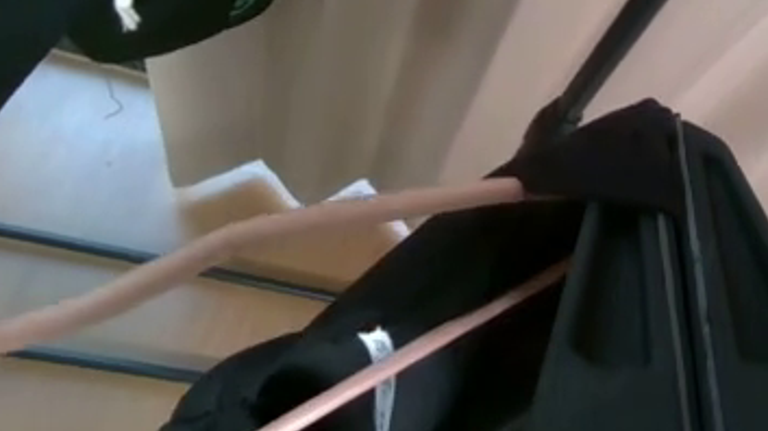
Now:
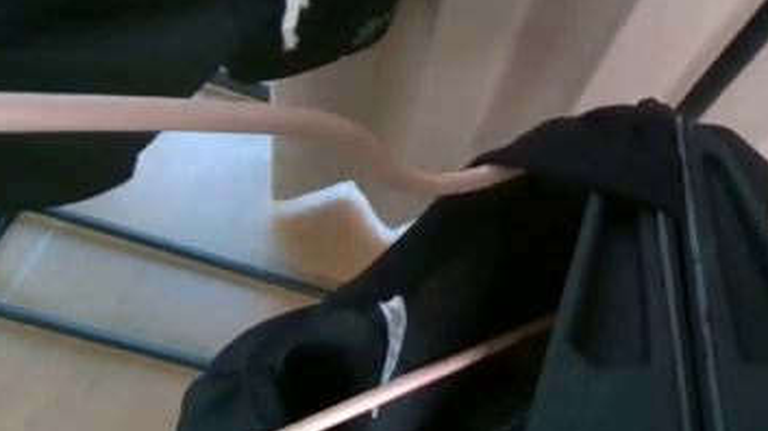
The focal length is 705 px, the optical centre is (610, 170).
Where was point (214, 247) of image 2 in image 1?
[114, 238]
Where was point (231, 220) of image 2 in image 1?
[131, 209]
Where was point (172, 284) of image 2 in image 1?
[70, 282]
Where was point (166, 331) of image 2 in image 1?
[67, 334]
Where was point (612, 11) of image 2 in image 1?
out of view
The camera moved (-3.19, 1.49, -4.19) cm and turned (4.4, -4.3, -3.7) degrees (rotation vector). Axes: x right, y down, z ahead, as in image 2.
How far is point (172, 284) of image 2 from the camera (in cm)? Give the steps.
Match in image 1: (70, 282)
Lens distortion: too large to triangulate
Depth by eye ~ 111.6 cm
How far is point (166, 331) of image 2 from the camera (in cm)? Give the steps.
Match in image 1: (67, 334)
Lens distortion: too large to triangulate
Depth by eye ~ 107.9 cm
